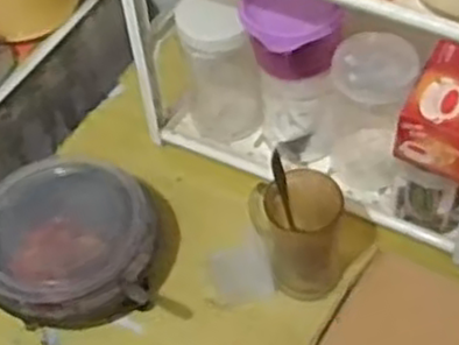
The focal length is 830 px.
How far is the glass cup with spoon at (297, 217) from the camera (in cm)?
85.4
